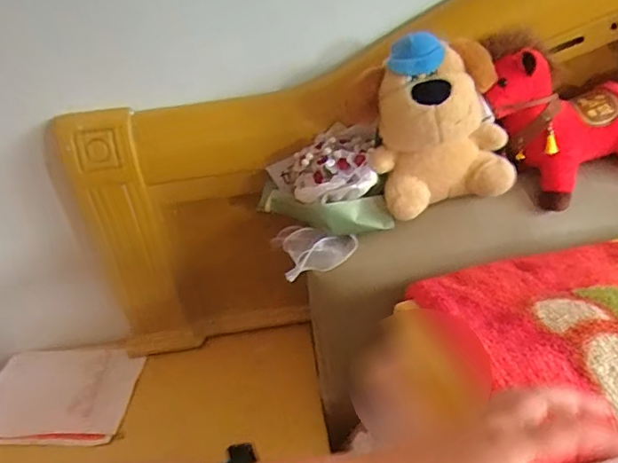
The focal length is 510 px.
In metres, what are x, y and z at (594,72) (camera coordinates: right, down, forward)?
(0.412, -0.230, 0.735)

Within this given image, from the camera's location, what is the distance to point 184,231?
2.720 ft

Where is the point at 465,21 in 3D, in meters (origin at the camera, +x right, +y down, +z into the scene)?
(0.226, -0.303, 0.735)

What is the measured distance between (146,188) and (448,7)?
50.3cm

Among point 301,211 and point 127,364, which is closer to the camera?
point 301,211

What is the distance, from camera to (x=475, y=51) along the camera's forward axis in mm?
609

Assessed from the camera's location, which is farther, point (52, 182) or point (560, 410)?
point (52, 182)

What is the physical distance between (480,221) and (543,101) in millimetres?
175

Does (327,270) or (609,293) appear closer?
(609,293)

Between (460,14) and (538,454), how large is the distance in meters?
0.608

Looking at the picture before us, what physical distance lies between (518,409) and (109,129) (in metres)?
0.600

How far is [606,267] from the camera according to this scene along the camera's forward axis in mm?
598

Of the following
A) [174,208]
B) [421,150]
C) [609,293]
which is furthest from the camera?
[174,208]

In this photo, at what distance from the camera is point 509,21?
759mm

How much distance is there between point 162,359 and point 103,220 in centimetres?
26.8

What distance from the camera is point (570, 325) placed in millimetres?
498

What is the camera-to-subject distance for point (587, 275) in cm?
59.4

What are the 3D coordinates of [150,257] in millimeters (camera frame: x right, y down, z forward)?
(-272, 45, 875)

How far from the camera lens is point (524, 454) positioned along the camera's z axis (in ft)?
1.020

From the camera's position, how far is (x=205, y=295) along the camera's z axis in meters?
0.935

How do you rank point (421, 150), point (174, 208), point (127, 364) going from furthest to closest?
point (127, 364) → point (174, 208) → point (421, 150)

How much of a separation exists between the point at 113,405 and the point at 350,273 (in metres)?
0.450

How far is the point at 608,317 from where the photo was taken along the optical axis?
0.502 m
